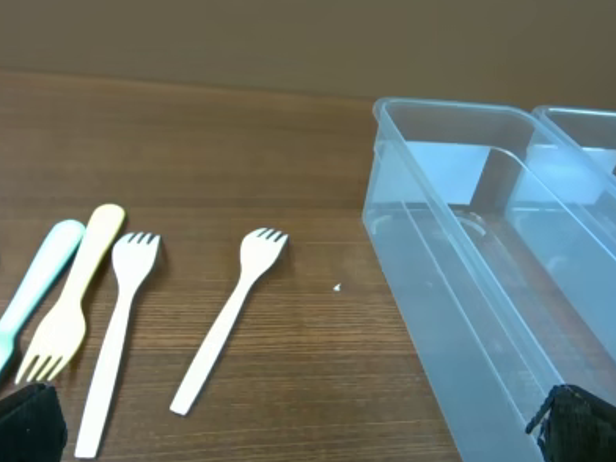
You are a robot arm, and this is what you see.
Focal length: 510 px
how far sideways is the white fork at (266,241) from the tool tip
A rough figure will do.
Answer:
For the white fork at (266,241): 3 cm left.
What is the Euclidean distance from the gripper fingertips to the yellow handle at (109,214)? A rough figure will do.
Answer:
I'd put it at 31 cm.
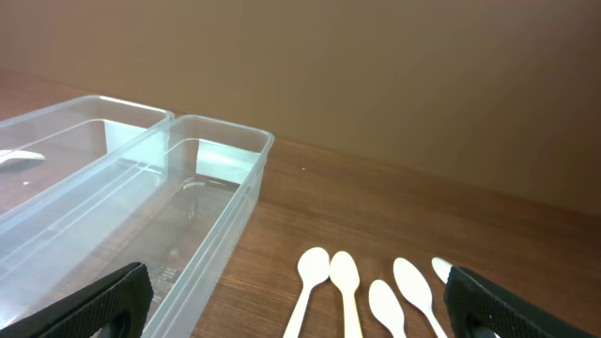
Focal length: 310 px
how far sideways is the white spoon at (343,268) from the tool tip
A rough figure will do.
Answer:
For the white spoon at (343,268): 5 cm right.
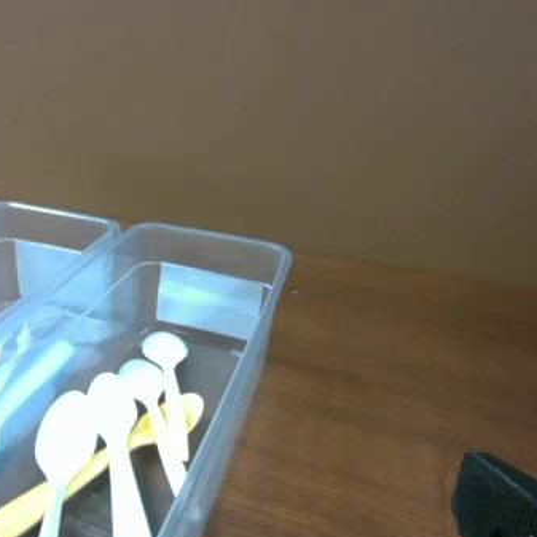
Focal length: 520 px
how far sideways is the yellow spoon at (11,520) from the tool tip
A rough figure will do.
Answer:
For the yellow spoon at (11,520): 10 cm left.
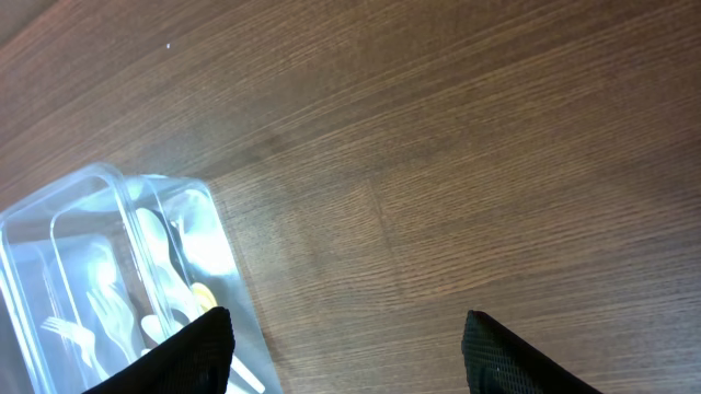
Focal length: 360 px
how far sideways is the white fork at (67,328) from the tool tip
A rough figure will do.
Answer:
For the white fork at (67,328): 31 cm left.
